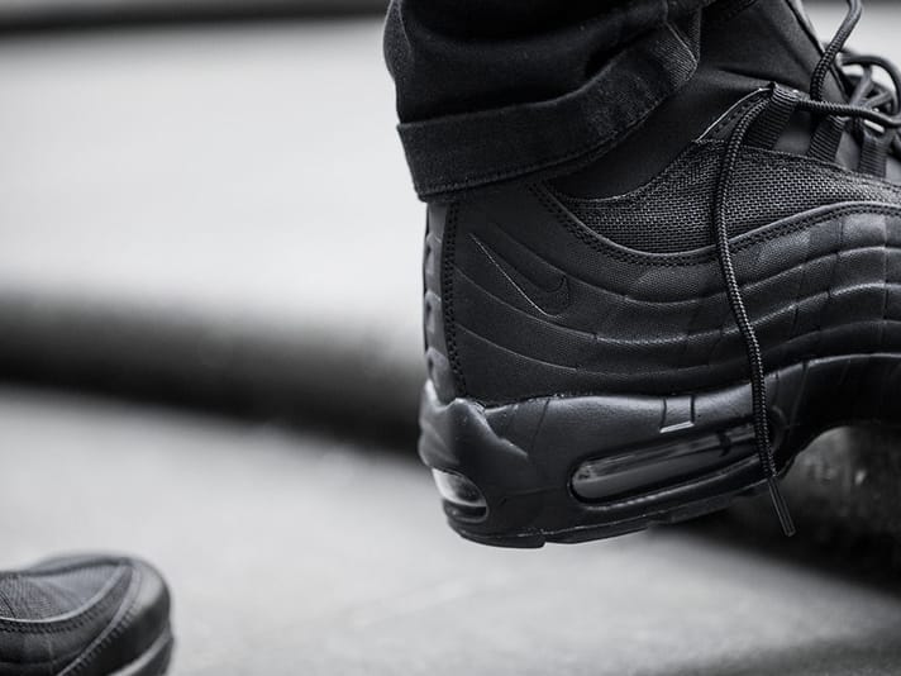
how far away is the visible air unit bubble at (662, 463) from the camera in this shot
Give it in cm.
62.2
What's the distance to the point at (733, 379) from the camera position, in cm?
63.1
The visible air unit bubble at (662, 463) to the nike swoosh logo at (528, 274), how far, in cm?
8.1
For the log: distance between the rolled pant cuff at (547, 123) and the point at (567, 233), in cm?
4.0
